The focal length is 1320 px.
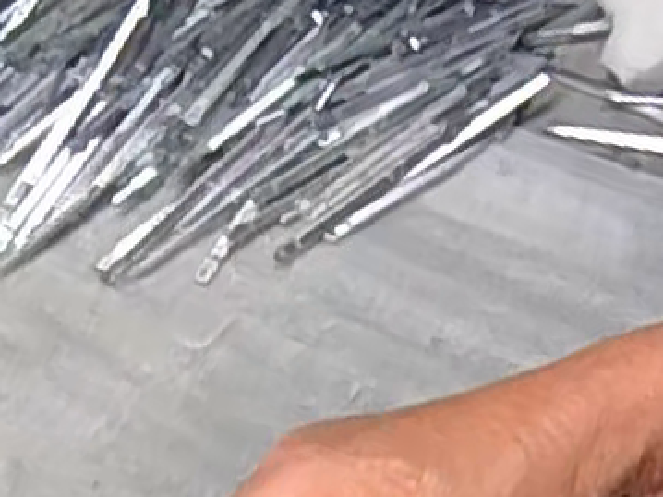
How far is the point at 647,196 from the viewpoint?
1.543 ft

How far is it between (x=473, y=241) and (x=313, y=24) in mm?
114

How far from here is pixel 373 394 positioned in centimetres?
43.9

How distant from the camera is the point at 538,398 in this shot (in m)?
0.308

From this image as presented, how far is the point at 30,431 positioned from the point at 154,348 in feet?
0.157

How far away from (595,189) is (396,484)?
0.214 meters

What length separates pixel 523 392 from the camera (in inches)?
12.23

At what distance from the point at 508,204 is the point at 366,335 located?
76 millimetres

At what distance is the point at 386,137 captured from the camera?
1.614 ft

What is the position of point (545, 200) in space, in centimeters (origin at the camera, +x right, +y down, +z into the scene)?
(7.9, -1.8, 48.0)

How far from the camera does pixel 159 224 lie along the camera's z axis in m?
0.491

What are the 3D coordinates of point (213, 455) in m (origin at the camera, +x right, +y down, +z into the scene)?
(-0.037, 0.067, 0.439)

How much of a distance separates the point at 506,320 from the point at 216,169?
125 mm

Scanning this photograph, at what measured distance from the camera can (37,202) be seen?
504 millimetres

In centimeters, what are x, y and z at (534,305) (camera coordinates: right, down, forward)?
(6.9, 1.9, 44.6)

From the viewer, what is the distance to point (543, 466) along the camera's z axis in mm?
299

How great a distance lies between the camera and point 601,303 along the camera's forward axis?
440mm
